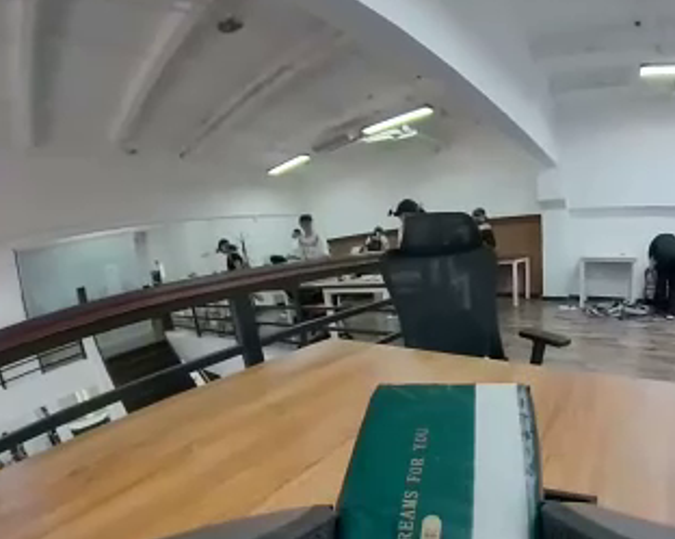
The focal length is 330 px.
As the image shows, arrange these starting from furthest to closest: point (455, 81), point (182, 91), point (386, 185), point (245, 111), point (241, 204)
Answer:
1. point (241, 204)
2. point (386, 185)
3. point (245, 111)
4. point (182, 91)
5. point (455, 81)

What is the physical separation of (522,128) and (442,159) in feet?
8.65

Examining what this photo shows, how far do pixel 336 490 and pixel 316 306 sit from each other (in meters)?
2.72

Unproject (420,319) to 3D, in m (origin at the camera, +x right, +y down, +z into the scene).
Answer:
(0.314, 0.186, 1.218)

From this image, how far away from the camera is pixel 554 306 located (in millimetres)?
3952

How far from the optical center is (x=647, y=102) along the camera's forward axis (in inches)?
117.43

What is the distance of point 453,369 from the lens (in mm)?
596

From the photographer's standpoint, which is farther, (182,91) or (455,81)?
(182,91)

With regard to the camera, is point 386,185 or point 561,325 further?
point 386,185

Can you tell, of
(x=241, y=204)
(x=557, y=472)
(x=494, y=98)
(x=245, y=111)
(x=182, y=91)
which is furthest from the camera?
(x=241, y=204)

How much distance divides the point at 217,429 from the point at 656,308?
4.70 m

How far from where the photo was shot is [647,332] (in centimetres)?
231.8

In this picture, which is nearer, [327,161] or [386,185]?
[386,185]

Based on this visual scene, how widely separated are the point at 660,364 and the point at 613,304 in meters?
1.97

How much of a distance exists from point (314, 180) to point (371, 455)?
7.06 m

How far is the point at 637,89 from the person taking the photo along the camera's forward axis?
3.06m

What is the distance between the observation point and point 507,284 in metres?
4.76

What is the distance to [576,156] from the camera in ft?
12.33

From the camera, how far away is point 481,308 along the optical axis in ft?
4.02

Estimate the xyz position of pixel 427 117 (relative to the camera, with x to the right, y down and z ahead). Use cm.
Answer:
(130.6, -247.1, 508.3)

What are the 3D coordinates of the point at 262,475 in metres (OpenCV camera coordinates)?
(-0.104, 0.243, 0.358)

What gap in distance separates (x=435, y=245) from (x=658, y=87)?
181.85 inches

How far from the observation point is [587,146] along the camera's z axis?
3628mm
